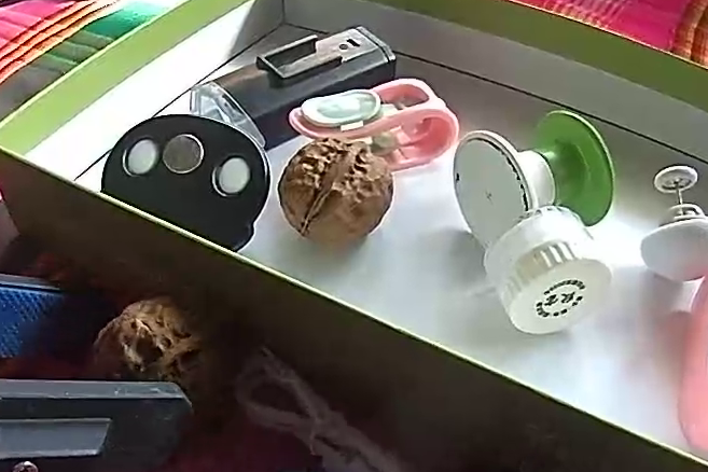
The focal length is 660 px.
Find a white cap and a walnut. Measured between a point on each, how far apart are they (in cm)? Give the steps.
White cap: pixel (551, 276), depth ~ 14.3 cm
Walnut: pixel (335, 189), depth ~ 16.0 cm
Offset across the image ~ 5.4 cm
Depth offset = 16.0 - 14.3 = 1.7 cm
Straight-line distance = sqrt(offset across the image**2 + depth offset**2) = sqrt(5.4**2 + 1.7**2) = 5.7 cm
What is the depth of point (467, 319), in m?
0.163
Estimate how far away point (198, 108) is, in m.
0.186
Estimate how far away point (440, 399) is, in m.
0.121
